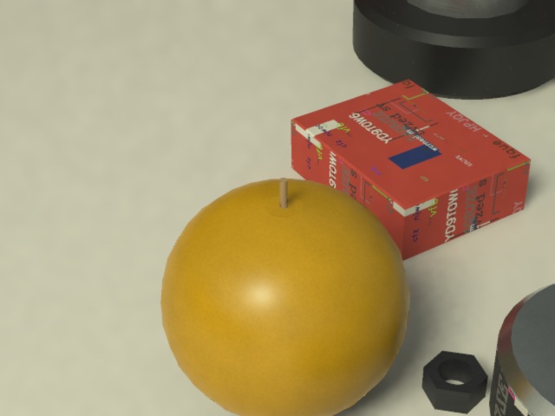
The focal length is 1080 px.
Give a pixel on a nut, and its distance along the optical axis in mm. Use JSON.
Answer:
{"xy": [458, 372], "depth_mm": 381}

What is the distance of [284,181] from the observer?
1.094 feet

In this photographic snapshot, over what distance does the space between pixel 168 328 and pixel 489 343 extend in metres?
0.125

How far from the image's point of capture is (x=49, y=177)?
49.4 centimetres

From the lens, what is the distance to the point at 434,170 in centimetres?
44.4

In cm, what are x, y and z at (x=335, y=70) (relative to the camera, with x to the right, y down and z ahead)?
(3.1, -7.3, 57.2)

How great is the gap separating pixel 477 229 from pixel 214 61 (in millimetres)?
195

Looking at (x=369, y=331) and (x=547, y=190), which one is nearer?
(x=369, y=331)

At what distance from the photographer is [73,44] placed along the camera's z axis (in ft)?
1.974

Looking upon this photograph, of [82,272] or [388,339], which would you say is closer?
[388,339]

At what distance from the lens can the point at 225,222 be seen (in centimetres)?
33.9

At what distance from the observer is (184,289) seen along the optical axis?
0.337 m

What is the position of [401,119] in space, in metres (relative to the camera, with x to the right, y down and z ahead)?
(0.055, -0.039, 0.478)

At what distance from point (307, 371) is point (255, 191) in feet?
0.203

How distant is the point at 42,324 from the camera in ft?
1.350

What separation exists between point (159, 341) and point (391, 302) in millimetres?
105

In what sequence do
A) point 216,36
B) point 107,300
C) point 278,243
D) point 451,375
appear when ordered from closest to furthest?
1. point 278,243
2. point 451,375
3. point 107,300
4. point 216,36

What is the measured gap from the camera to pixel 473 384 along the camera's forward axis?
36.8 centimetres
